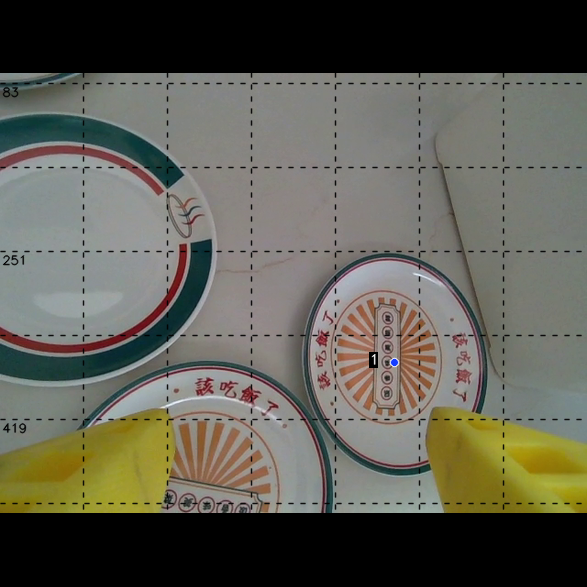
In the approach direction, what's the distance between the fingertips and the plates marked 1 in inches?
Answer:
7.4 in
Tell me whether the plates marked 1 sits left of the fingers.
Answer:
no
